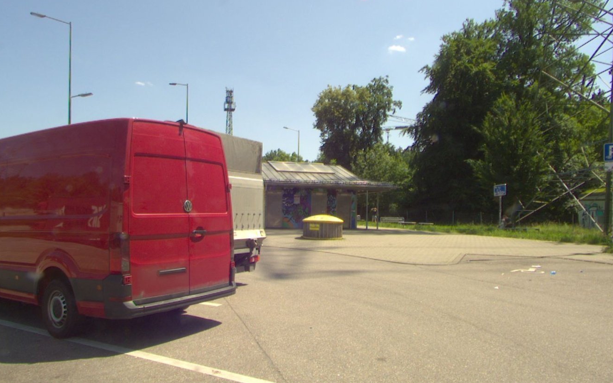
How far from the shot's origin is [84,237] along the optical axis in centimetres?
493

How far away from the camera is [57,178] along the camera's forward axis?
5.35 m

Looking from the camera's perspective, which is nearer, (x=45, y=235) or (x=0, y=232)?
(x=45, y=235)

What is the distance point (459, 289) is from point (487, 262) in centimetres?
560

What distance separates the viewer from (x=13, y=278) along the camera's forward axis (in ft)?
18.8

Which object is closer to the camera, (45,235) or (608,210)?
(45,235)

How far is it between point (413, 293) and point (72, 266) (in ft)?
19.5

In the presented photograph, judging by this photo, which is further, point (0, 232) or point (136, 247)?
point (0, 232)

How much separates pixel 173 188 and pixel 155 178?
25 centimetres

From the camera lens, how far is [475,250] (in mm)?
17564

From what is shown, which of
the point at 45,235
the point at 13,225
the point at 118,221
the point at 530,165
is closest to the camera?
the point at 118,221

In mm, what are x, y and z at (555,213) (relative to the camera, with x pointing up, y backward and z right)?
(-2413, -52696, 27095)

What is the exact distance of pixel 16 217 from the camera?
5.73 m

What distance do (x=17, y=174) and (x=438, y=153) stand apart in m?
49.5

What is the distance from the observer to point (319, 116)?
64.7 metres

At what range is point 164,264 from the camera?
16.6 feet

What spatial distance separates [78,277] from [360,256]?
11.3m

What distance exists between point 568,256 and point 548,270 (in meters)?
4.26

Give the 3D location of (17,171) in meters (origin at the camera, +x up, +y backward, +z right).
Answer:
(0.27, -5.91, -3.95)

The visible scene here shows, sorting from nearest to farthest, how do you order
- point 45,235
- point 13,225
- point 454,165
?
point 45,235 → point 13,225 → point 454,165

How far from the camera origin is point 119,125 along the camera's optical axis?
16.2 feet

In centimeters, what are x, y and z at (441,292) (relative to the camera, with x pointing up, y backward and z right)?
(-180, -863, 248)

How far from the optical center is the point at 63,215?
17.1 ft
